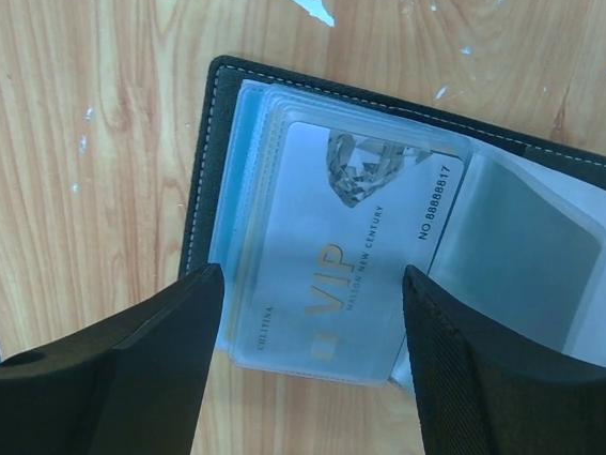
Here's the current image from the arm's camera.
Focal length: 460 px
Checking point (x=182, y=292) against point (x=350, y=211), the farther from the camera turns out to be point (x=350, y=211).
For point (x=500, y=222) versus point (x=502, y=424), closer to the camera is point (x=502, y=424).
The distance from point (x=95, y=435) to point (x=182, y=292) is 4.7 cm.
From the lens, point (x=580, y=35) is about 13.1 cm away.
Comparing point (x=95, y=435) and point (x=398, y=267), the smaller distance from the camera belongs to point (x=95, y=435).
